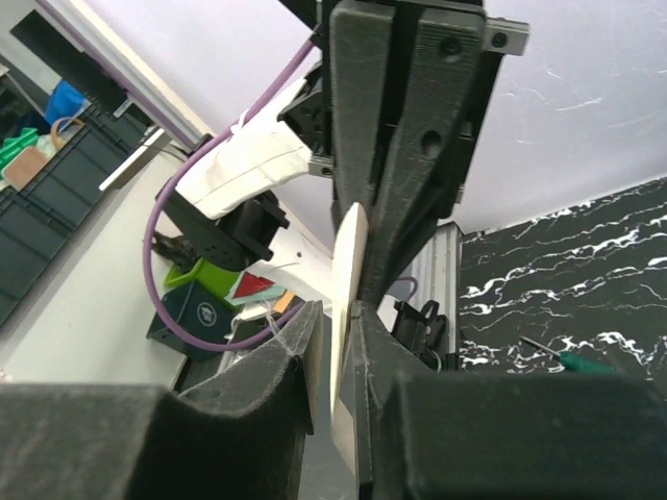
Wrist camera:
Prompt: How far does the surface at 606,59 sit from the surface at 395,369? Tell me briefly.
Response: It comes to 67.0 cm.

Prompt: Relative to the surface at 395,369, how far back does the surface at 537,170 sit? Tell me briefly.
Response: Around 64.4 cm, I think.

Prompt: When you look at this photo, can you tell me which of the two, the surface at 282,446 or the surface at 606,59, is positioned farther away from the camera that took it? Tell me briefly.
Response: The surface at 606,59 is more distant.

Prompt: what depth is the surface at 191,363 at
Tell me briefly.
Response: Approximately 256.0 cm.

Prompt: Which sits in front relative to the camera, the surface at 81,134 or the surface at 604,27? Tell me briefly.
Response: The surface at 604,27 is closest.

Prompt: Please estimate how far the surface at 81,134 lies from the surface at 604,27. Tell me briefly.
Response: Estimated: 263.4 cm.

Prompt: Compute the norm of the vector from the surface at 537,170 to the surface at 191,363. Tell me briefly.
Response: Straight line: 228.2 cm.

